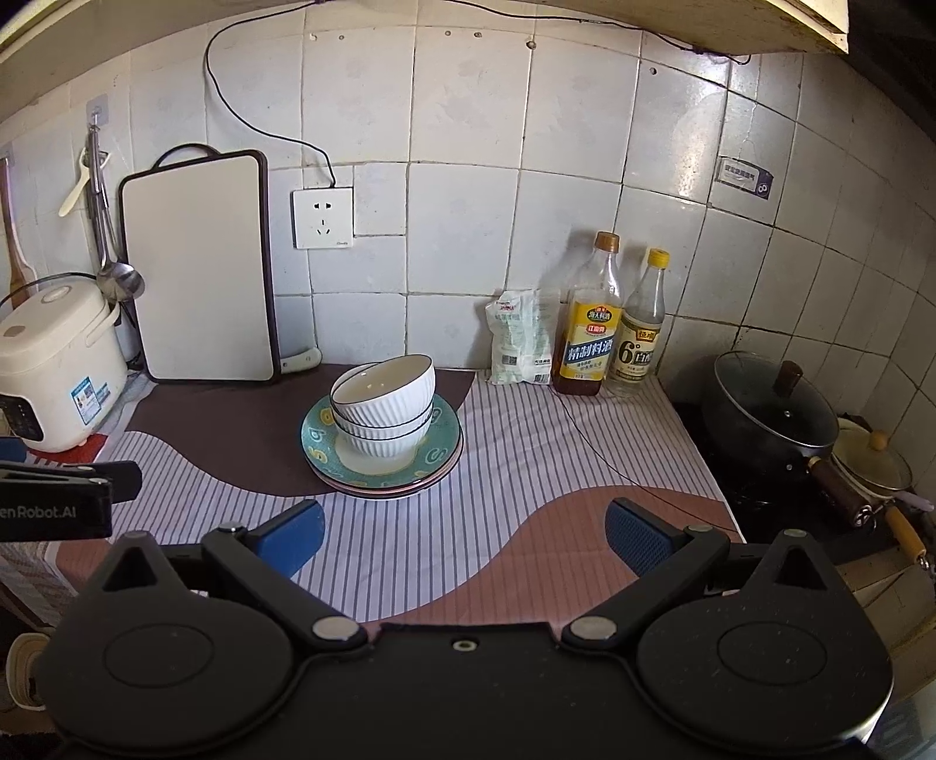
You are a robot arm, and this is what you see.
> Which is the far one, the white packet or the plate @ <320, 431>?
white packet
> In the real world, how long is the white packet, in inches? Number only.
5.6
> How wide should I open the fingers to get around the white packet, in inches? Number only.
3.8
